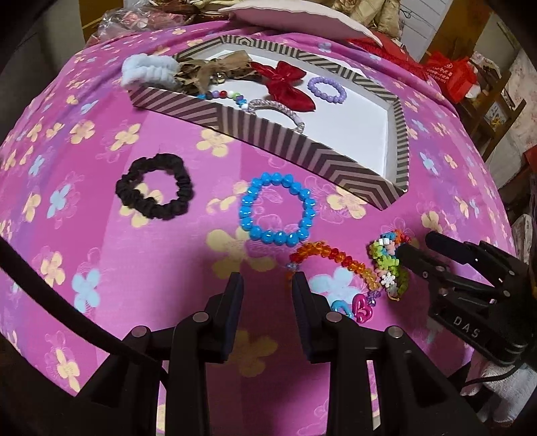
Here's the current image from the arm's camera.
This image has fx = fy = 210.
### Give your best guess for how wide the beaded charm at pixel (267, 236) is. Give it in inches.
Somewhere near 2.3 in.

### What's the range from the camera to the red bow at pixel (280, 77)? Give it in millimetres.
Maybe 217 mm.

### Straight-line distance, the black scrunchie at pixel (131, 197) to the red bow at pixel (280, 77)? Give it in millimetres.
I'd say 224 mm.

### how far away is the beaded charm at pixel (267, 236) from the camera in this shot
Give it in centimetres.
About 14.8 cm.

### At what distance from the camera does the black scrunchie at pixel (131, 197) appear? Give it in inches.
The depth is 5.4 in.

